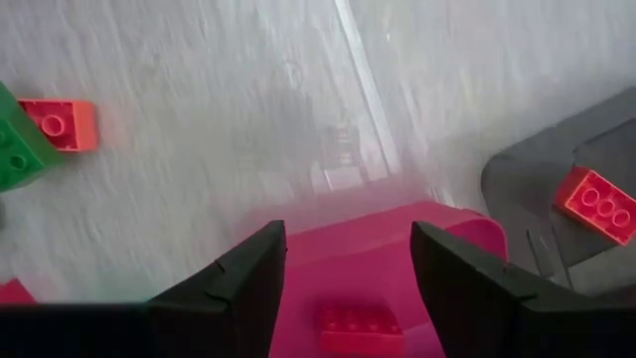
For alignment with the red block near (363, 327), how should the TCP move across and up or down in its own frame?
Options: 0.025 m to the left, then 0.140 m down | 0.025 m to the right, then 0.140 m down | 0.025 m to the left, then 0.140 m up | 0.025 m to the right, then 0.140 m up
0.025 m to the right, then 0.140 m down
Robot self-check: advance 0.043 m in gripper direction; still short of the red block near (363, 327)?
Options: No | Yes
Yes
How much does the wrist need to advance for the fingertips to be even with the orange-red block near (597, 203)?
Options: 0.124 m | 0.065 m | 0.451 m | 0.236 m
0.124 m
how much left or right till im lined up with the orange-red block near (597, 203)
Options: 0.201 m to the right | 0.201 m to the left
0.201 m to the right
